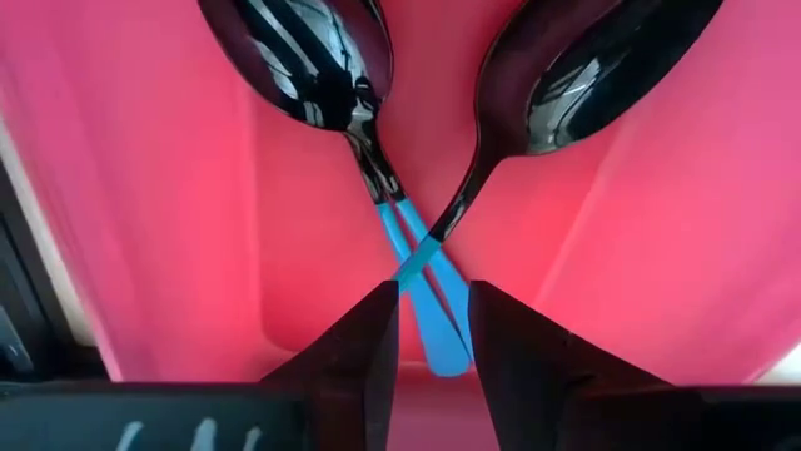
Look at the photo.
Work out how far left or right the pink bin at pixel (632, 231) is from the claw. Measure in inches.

For the pink bin at pixel (632, 231): 2.7 inches to the right.

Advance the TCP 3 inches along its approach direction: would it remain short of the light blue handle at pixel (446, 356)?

No

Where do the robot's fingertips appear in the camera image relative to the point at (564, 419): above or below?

The robot's fingertips appear above the point at (564, 419) in the camera image.

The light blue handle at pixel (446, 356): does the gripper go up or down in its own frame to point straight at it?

To aim directly at the light blue handle at pixel (446, 356), the end effector must shift, in its own frame, down.

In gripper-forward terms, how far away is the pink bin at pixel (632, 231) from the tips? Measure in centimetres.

3.5 centimetres along the approach axis.

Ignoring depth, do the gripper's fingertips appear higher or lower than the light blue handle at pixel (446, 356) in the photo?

In the photo, the gripper's fingertips appear higher than the light blue handle at pixel (446, 356).

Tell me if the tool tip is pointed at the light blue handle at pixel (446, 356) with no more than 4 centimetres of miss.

No

